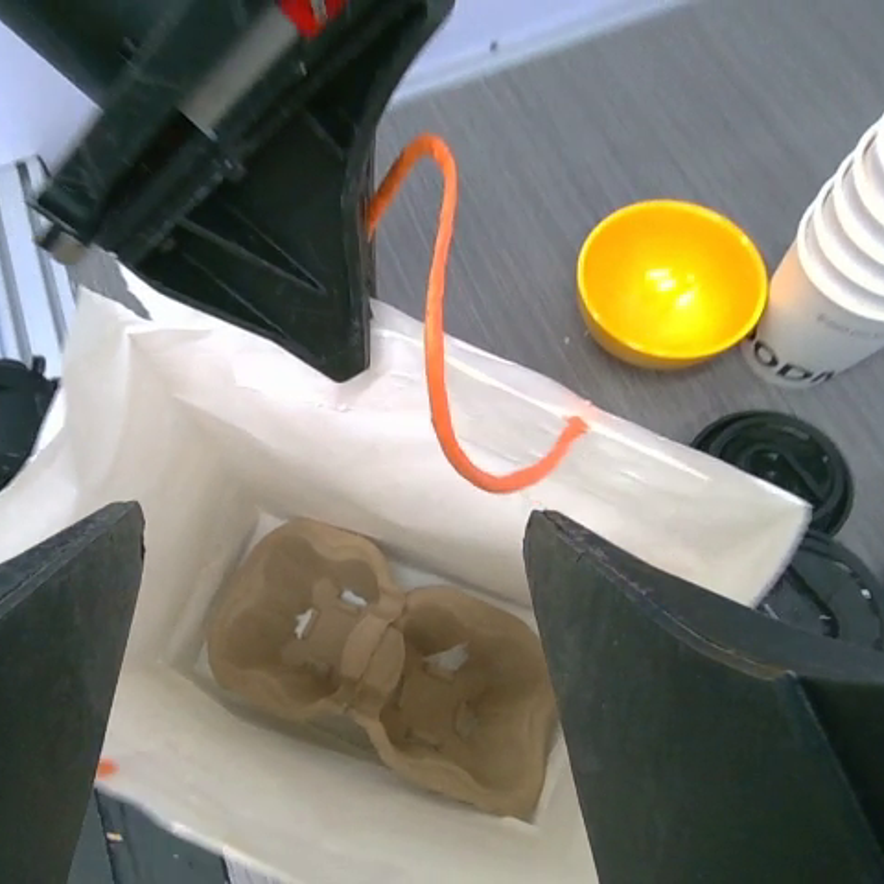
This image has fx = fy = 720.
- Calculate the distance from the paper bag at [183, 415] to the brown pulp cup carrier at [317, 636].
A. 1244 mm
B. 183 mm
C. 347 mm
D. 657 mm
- B. 183 mm
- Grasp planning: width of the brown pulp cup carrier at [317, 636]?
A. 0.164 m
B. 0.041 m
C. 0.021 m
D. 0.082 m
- D. 0.082 m
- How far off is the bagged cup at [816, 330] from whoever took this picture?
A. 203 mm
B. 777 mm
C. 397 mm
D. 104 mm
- C. 397 mm
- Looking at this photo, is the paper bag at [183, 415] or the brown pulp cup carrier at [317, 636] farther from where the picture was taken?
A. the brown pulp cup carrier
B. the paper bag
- A. the brown pulp cup carrier
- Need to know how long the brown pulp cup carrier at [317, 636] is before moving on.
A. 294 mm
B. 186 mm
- B. 186 mm
